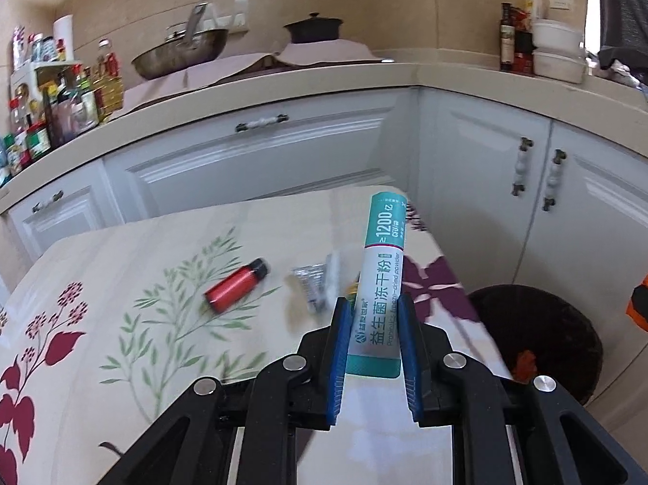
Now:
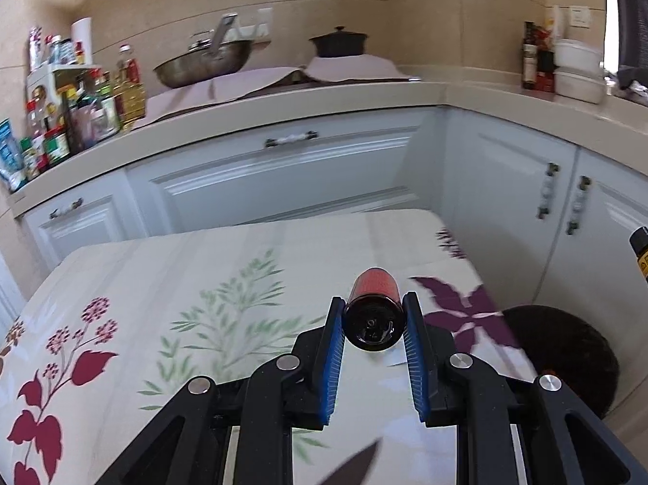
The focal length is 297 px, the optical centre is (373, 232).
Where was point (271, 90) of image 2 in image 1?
[243, 76]
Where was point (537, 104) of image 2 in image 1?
[511, 79]
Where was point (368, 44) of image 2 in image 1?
[344, 29]
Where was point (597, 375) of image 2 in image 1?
[580, 357]
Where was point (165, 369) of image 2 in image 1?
[125, 344]
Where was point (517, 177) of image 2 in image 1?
[491, 155]
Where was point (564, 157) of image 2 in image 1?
[538, 131]
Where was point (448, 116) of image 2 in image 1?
[421, 96]
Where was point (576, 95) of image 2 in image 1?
[556, 75]
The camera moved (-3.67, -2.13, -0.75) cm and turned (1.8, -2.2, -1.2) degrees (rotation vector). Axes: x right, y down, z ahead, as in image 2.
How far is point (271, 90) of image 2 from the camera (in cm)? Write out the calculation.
Same point in image 1: (243, 76)
Lens distortion: too large to triangulate
Estimated depth ~ 57.3 cm
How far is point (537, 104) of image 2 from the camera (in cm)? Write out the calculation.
Same point in image 1: (511, 79)
Lens distortion: too large to triangulate
Estimated depth ~ 45.3 cm
